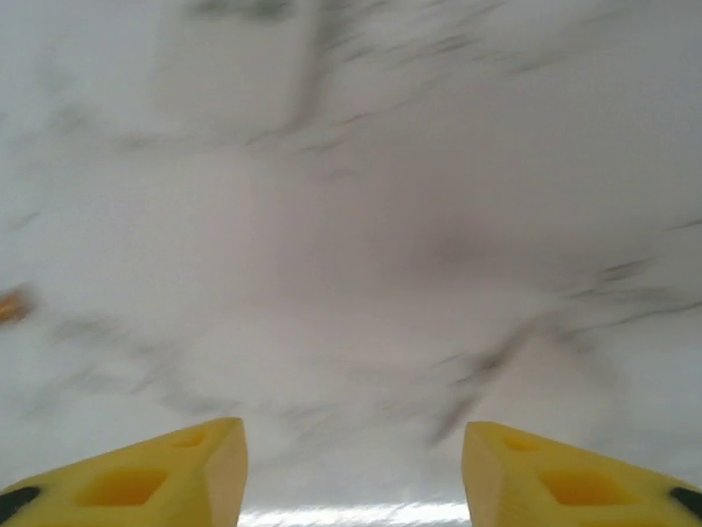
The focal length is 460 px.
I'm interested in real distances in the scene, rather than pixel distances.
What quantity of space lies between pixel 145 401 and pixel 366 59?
15.6 cm

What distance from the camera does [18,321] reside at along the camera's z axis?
197mm

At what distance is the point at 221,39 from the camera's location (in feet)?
0.58

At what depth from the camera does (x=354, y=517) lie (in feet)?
0.54

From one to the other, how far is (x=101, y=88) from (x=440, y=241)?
15.1 cm

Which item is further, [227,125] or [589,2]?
[227,125]

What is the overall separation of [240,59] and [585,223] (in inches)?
5.40

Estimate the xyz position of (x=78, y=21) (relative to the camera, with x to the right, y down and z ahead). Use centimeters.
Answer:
(-11.3, -10.1, 19.1)

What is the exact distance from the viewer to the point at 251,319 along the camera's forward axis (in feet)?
0.57

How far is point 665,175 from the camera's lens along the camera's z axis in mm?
142

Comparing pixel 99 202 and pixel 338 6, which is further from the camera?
pixel 99 202

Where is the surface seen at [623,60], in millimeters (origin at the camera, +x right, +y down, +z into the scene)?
(87, -65, 145)

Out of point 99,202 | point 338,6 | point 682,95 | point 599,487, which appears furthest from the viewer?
point 99,202

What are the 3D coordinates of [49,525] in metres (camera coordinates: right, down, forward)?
(-0.038, 0.033, 0.057)

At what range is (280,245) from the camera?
0.559 feet

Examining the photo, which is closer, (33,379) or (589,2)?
(589,2)

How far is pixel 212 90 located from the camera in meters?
0.18

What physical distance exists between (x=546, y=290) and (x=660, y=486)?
91 millimetres

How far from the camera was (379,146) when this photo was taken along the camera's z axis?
16.2 cm

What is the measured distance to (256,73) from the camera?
17.3 cm

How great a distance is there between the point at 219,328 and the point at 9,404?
0.349 feet

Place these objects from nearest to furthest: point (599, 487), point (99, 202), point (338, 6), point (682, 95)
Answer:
point (599, 487), point (682, 95), point (338, 6), point (99, 202)
